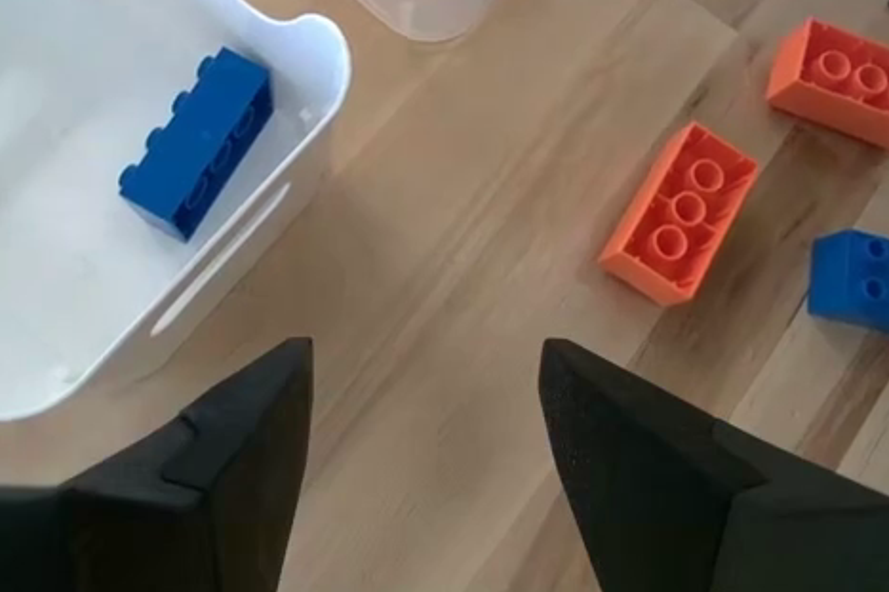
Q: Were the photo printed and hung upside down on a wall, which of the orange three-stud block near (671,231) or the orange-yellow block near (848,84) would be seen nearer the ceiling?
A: the orange three-stud block
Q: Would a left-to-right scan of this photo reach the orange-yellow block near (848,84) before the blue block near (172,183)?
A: no
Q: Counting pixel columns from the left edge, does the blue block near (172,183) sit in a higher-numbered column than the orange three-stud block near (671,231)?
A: no
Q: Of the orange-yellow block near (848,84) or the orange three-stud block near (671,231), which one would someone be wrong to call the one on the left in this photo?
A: the orange-yellow block
